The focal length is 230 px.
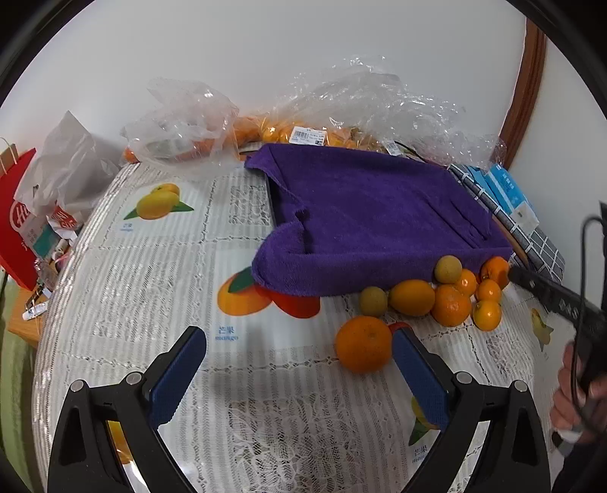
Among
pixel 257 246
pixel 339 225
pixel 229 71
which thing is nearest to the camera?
pixel 257 246

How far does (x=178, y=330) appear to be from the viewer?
153 mm

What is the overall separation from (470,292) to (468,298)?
25 millimetres

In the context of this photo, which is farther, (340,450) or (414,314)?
(414,314)

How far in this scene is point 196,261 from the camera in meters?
0.195

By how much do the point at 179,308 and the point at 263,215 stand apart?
0.428 ft

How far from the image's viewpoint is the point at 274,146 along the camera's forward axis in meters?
0.283

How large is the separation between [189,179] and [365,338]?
280mm

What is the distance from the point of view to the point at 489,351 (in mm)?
169

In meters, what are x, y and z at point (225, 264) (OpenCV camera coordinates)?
(-0.066, 0.001, 0.197)

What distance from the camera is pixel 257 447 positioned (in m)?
0.109

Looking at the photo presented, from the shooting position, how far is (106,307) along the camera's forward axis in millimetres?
148

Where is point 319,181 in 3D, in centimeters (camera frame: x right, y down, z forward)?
(2.5, -10.7, 29.6)

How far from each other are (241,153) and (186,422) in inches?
13.95

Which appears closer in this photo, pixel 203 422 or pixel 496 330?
pixel 203 422

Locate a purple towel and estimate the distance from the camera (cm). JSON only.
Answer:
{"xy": [372, 212], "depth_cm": 26.8}

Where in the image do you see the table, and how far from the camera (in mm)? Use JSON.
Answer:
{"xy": [125, 288], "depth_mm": 164}

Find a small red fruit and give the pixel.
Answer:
(398, 326)

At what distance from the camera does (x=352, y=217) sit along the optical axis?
0.839ft

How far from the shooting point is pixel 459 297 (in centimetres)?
16.9
